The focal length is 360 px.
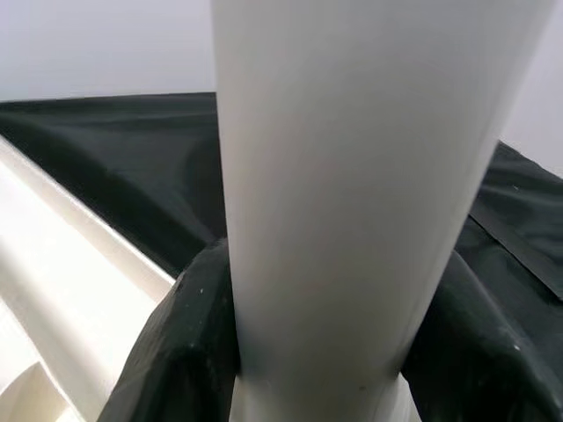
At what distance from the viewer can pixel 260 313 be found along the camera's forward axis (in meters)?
0.06

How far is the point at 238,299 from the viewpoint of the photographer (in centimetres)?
6.2

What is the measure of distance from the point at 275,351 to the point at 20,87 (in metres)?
0.43

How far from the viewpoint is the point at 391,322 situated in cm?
5.7

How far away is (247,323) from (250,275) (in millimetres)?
11

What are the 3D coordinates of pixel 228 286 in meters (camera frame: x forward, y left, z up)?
(0.065, 0.010, -0.014)

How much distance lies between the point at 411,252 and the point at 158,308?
4.4 cm

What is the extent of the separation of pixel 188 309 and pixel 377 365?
1.34 inches

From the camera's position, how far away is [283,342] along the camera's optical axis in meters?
0.06

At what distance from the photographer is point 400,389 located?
0.07m

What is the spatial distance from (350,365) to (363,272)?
0.02 metres

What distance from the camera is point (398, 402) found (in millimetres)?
72

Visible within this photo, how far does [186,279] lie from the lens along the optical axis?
0.07 meters

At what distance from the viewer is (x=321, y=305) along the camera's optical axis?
5.5 cm

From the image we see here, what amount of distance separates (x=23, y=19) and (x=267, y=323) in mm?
419

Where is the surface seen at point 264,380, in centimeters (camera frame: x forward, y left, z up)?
(6.7, 0.3, -3.3)

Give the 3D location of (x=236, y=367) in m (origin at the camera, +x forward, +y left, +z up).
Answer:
(0.068, 0.009, -0.031)

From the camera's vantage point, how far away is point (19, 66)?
14.12 inches
